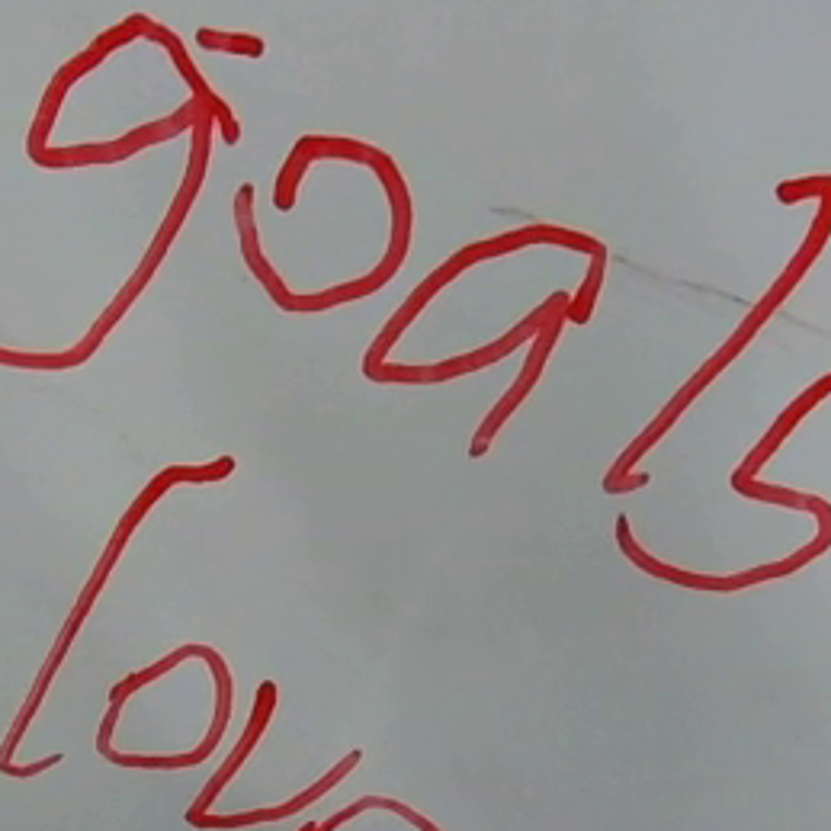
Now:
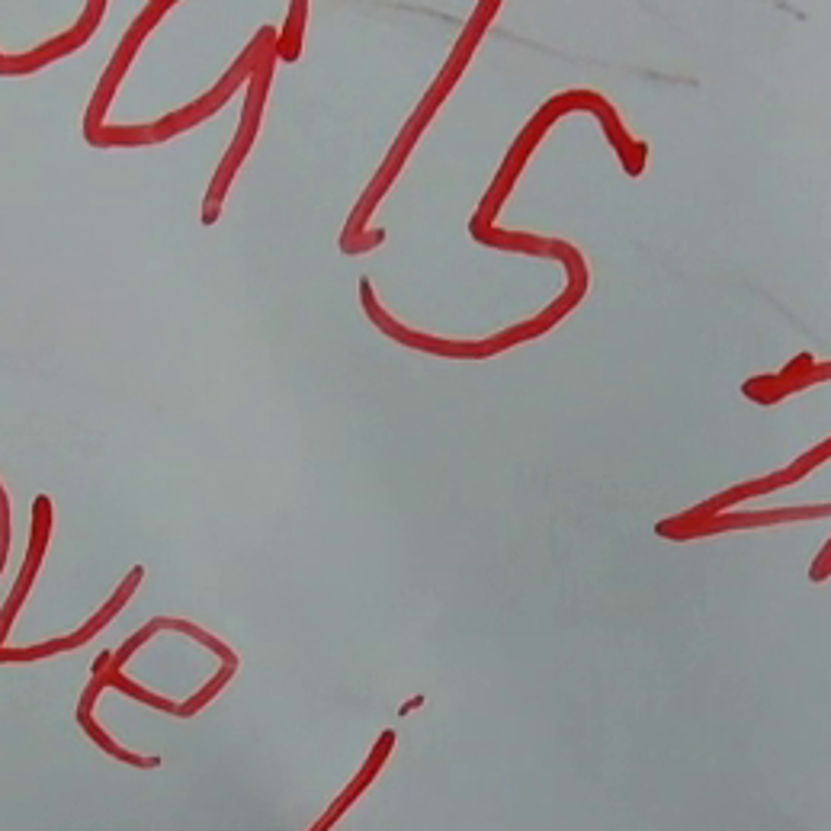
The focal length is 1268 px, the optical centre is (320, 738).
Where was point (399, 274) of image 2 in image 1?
[656, 513]
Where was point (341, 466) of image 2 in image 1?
[576, 677]
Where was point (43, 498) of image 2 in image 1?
[268, 685]
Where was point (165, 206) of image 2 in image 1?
[434, 438]
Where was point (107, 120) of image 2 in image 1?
[388, 359]
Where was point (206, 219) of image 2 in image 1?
[474, 453]
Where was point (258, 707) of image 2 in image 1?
out of view
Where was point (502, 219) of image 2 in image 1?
[763, 474]
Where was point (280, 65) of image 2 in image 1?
[568, 326]
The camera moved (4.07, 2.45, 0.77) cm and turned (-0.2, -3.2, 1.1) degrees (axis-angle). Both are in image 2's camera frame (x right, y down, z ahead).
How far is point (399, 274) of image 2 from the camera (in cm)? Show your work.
Same point in image 1: (656, 513)
Lens distortion: small
Without the rotation = (656, 513) rotated by (0.2, 3.2, -1.1) degrees = (729, 497)
Parallax in x = 729 − 399 = 330 px
Pixels from centre = 729 − 320 = 409 px
Depth = (focal length × move right − pixels from centre × move ahead) ÷ parallax = (1268 × 4.07 − 409 × 0.77) ÷ 330 = (5160.76 − 314.93) ÷ 330 = 4845.83 ÷ 330 = 14.7 cm
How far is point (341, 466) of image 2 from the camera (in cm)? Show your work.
Same point in image 1: (576, 677)
Lens distortion: small
Without the rotation = (576, 677) rotated by (0.2, 3.2, -1.1) degrees = (649, 666)
Parallax in x = 649 − 341 = 308 px
Pixels from centre = 649 − 320 = 329 px
Depth = (focal length × move right − pixels from centre × move ahead) ÷ parallax = (1268 × 4.07 − 329 × 0.77) ÷ 308 = (5160.76 − 253.33) ÷ 308 = 4907.43 ÷ 308 = 15.9 cm
